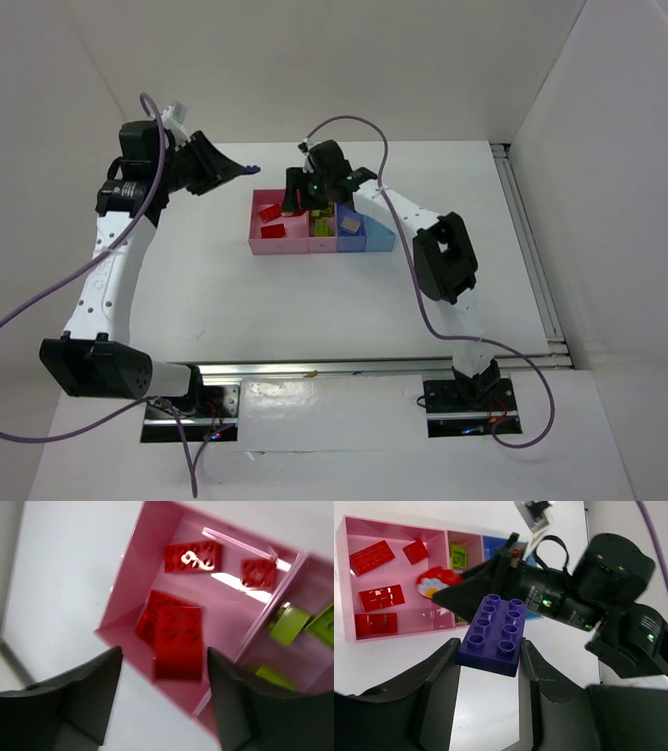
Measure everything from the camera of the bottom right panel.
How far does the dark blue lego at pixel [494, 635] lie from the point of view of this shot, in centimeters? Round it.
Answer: Looking through the camera, the dark blue lego at pixel [494, 635] is about 15 cm away.
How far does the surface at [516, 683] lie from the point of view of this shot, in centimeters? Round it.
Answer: Looking through the camera, the surface at [516, 683] is about 61 cm away.
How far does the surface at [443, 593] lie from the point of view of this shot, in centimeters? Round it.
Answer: Looking through the camera, the surface at [443, 593] is about 32 cm away.
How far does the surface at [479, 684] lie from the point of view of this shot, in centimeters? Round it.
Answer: Looking through the camera, the surface at [479, 684] is about 54 cm away.
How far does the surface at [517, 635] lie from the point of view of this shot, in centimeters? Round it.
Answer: Looking through the camera, the surface at [517, 635] is about 15 cm away.
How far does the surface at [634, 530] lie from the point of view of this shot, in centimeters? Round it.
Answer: Looking through the camera, the surface at [634, 530] is about 80 cm away.
